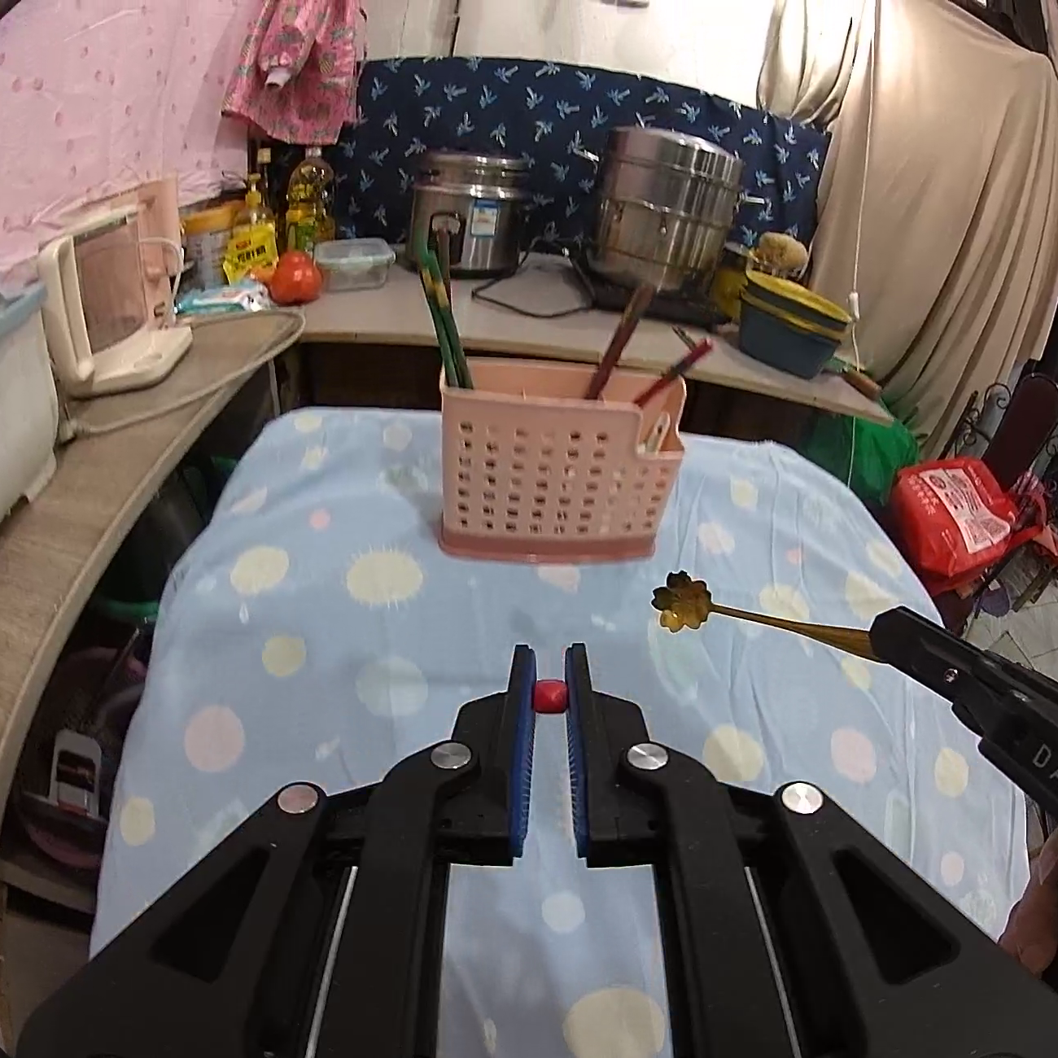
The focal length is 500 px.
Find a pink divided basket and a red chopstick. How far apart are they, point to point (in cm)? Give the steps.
Pink divided basket: pixel (550, 475), depth ≈ 36.2 cm
Red chopstick: pixel (704, 347), depth ≈ 29.1 cm
Difference across the image ≈ 12.3 cm
Depth difference = 36.2 − 29.1 = 7.1 cm
Total distance = √(difference across the image² + depth difference²) = √(12.3² + 7.1²) = 14.2 cm
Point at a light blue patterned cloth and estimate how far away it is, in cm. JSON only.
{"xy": [320, 640], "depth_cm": 32.3}
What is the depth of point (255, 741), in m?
0.26
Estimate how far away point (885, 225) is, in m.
0.86
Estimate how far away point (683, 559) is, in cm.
44.0
